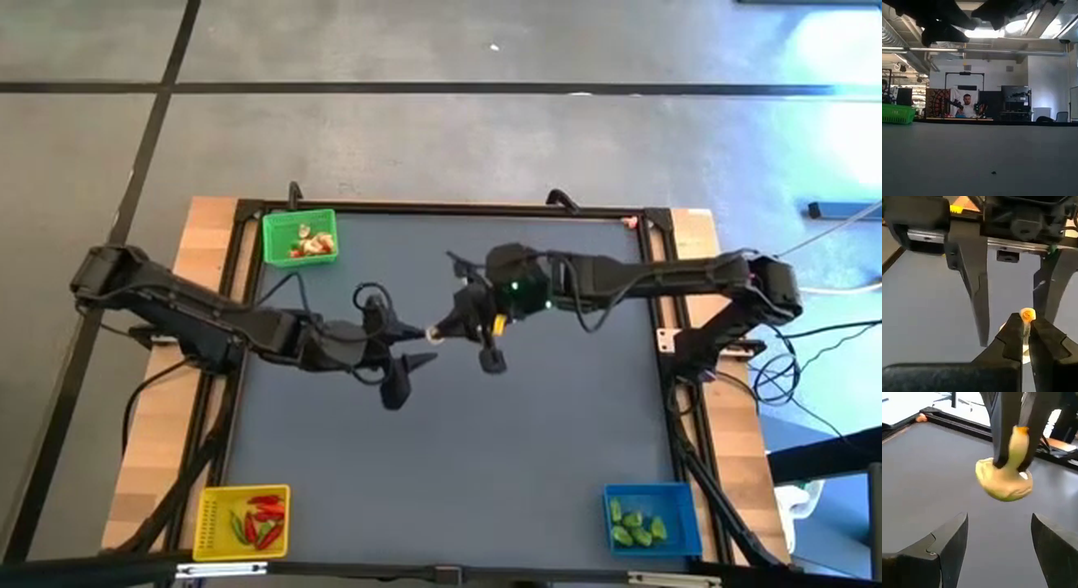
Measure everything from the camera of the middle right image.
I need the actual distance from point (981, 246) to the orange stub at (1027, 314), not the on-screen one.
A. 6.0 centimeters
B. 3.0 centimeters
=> A. 6.0 centimeters
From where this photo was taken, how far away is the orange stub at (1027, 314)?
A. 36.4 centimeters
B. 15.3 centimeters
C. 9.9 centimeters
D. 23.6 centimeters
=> C. 9.9 centimeters
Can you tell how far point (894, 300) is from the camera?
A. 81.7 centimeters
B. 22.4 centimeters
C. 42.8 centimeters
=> C. 42.8 centimeters
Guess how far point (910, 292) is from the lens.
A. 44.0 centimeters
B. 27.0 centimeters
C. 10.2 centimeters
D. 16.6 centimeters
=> A. 44.0 centimeters
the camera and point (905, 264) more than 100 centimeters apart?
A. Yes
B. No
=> B. No
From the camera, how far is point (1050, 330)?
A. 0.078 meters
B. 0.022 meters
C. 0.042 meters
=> A. 0.078 meters
